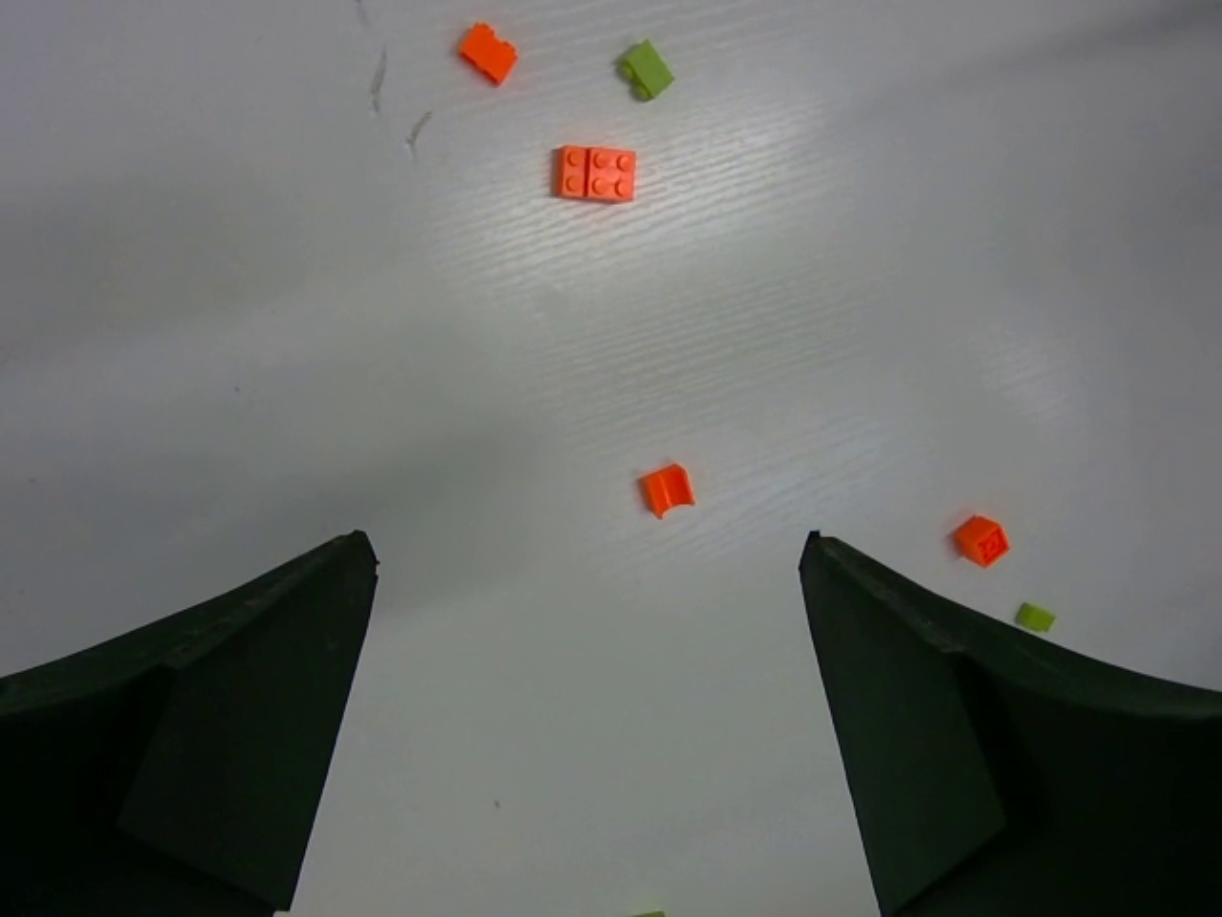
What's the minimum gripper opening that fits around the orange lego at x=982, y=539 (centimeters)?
2cm

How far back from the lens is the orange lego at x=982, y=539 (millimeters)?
339mm

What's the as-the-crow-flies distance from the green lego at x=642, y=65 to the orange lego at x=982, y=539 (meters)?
0.25m

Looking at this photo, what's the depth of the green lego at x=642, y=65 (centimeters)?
25cm

